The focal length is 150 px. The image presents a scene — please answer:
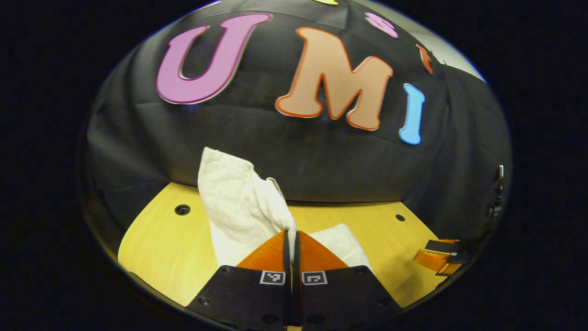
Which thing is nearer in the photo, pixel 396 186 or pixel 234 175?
pixel 234 175

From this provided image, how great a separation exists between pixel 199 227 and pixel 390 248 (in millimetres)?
567

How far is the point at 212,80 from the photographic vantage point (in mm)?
236

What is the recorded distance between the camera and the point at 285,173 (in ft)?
1.30

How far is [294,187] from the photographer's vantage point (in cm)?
42.6

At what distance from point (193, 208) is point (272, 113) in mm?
375

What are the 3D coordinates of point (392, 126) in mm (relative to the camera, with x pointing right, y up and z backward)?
(313, 149, -374)

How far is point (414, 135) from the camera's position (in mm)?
407

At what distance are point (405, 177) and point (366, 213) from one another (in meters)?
0.26

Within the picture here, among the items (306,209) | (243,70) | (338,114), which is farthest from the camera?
(306,209)

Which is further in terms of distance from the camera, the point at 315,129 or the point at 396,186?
the point at 396,186

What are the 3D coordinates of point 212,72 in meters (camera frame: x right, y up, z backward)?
(-0.183, 0.244, -0.226)

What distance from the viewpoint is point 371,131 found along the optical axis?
0.37 m

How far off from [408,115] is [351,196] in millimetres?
396

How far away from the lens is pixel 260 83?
264mm

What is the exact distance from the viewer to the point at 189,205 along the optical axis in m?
0.35

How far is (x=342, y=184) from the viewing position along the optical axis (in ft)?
1.50

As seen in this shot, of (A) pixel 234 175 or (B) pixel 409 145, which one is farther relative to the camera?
(B) pixel 409 145

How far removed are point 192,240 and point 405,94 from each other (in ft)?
2.55

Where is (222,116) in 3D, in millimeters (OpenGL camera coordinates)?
(-163, 133, -291)

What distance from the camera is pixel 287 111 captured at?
0.31 meters

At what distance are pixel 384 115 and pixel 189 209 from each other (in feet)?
2.16

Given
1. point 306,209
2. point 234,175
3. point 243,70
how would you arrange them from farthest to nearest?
point 306,209 → point 243,70 → point 234,175
